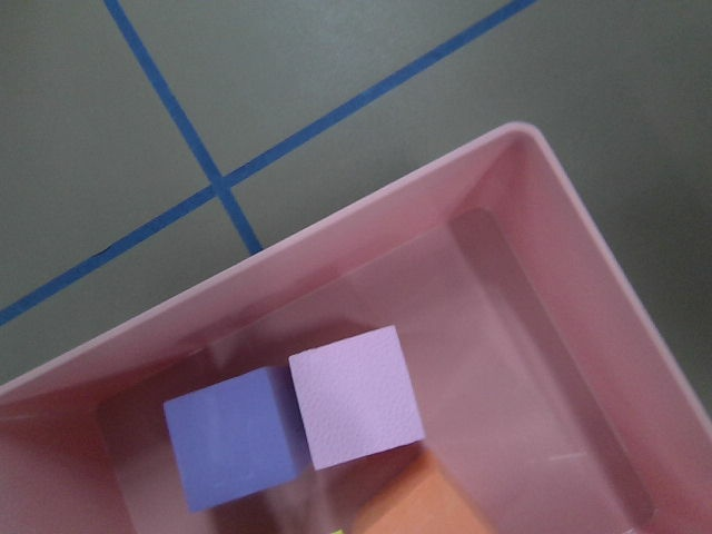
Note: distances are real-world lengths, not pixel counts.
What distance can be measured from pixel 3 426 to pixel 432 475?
23.2 cm

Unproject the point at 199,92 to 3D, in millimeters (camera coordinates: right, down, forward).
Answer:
(-118, -130, 388)

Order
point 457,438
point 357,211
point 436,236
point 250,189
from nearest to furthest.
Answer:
point 357,211 < point 457,438 < point 436,236 < point 250,189

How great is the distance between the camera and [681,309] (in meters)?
0.338

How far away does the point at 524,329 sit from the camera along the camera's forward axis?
1.102ft

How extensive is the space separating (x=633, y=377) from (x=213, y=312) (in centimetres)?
23.0

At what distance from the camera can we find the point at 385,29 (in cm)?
38.6

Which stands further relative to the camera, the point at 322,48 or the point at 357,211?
the point at 322,48

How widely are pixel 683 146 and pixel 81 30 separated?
1.506ft

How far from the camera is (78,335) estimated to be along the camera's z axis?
363 mm

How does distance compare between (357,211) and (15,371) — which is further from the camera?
(15,371)

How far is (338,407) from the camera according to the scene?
275 millimetres

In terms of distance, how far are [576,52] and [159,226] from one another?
12.92 inches

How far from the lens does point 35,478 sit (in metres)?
0.280

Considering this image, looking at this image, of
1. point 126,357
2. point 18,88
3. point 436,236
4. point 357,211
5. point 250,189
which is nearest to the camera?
point 357,211

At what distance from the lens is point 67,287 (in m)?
0.370

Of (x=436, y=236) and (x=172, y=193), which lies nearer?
(x=436, y=236)

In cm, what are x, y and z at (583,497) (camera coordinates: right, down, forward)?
(14.1, 14.5, 31.8)

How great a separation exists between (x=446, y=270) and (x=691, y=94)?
217 mm

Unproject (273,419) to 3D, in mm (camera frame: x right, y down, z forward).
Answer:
(-45, 84, 280)

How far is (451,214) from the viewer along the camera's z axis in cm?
34.0

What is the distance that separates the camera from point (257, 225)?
0.367 metres

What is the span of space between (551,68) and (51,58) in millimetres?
382
